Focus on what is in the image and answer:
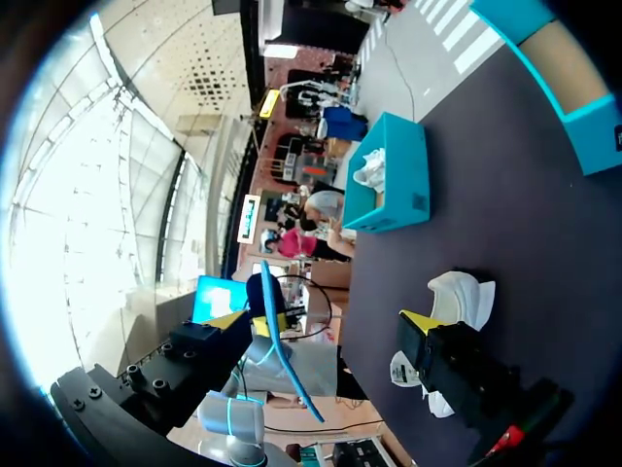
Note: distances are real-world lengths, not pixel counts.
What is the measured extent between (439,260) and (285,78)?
713.1 cm

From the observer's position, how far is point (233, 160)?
6.32 metres

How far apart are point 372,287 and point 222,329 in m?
0.75

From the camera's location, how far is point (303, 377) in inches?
35.83

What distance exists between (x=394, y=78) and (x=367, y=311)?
3.21 meters

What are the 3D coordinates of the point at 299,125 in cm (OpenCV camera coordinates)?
(-83.2, -383.3, 607.7)

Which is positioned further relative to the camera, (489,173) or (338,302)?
(338,302)

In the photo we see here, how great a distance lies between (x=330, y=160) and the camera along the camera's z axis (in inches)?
197.74

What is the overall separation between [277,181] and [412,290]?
22.853 ft

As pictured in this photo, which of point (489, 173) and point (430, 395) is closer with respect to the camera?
point (430, 395)

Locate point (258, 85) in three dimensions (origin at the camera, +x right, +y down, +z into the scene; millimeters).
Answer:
(-2158, -4998, 4993)

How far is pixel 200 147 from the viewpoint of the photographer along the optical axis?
5081 mm

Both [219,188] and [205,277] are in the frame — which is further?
[219,188]

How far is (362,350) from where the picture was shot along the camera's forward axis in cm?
74.9

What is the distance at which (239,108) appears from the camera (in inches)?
212.13

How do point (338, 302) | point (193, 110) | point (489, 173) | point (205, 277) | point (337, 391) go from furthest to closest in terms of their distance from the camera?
point (193, 110), point (338, 302), point (205, 277), point (337, 391), point (489, 173)

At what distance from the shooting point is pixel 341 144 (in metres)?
4.38

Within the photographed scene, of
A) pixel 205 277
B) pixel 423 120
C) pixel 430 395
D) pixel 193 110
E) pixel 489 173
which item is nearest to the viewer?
pixel 430 395

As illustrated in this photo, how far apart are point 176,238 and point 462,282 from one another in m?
6.55

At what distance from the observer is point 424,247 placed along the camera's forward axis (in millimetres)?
491

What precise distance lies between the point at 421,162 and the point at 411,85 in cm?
228.9

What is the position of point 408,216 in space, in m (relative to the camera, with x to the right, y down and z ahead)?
(0.212, -0.058, 0.485)

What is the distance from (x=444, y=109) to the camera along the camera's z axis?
1.321 feet
